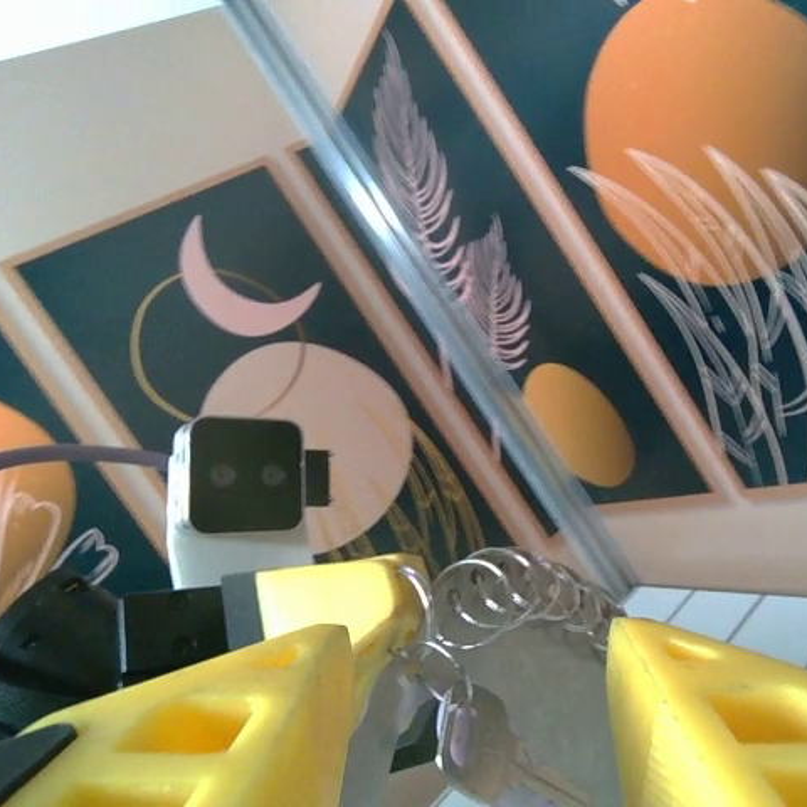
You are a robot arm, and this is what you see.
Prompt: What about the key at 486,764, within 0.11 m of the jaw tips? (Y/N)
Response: Y

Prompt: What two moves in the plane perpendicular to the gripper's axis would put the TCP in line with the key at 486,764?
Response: 0.003 m right, 0.065 m down

